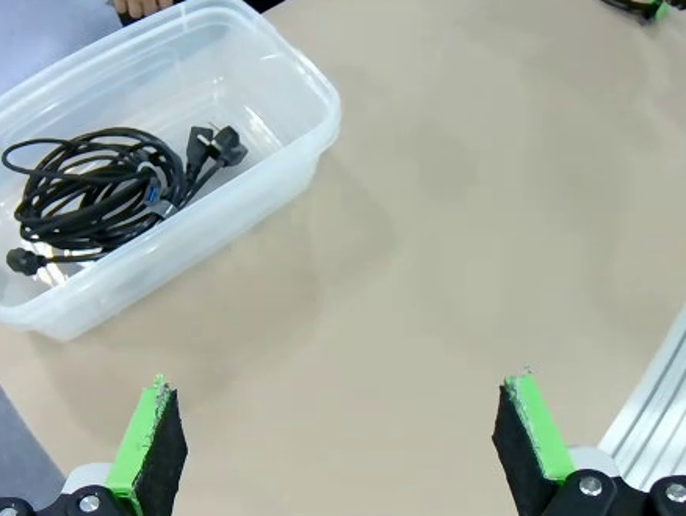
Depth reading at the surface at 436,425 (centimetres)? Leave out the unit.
46.7
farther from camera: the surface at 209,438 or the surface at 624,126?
surface at 624,126
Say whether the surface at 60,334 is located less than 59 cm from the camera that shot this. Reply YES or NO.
YES
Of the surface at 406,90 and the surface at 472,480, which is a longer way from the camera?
surface at 406,90
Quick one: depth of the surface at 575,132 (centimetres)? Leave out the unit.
63.2
